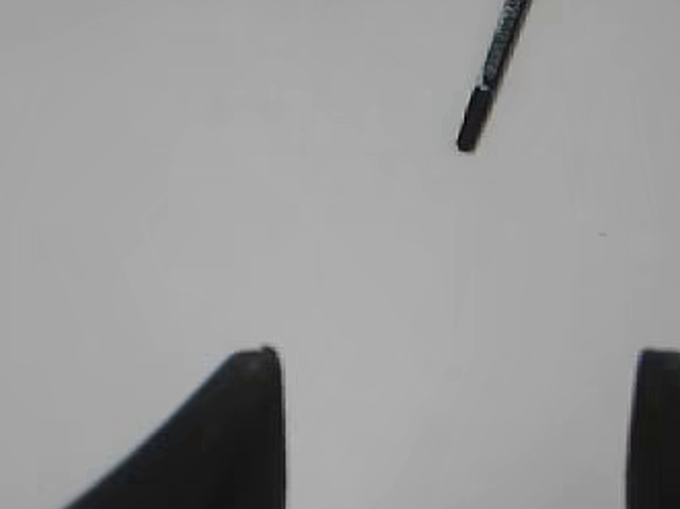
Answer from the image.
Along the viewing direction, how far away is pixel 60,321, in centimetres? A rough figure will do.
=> 39 cm
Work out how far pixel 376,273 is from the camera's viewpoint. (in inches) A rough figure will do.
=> 15 in
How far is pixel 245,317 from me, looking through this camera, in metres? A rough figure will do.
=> 0.39 m
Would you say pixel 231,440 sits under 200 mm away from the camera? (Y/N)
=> Y
